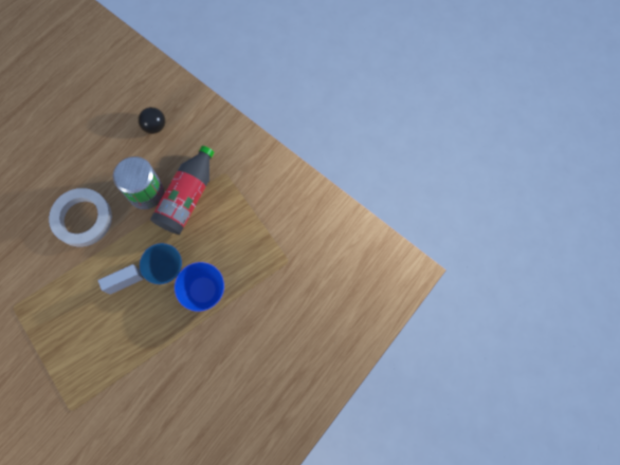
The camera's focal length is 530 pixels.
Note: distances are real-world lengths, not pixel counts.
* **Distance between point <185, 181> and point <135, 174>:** 95 mm
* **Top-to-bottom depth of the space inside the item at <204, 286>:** 43 mm
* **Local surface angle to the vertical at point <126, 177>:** 90°
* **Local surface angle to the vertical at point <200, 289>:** 90°
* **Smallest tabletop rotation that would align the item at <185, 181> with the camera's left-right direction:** 66°
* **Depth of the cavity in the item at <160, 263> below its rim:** 41 mm
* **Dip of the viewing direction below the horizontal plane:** 74°
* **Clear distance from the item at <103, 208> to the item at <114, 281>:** 91 mm
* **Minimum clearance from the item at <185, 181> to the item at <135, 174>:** 12 mm
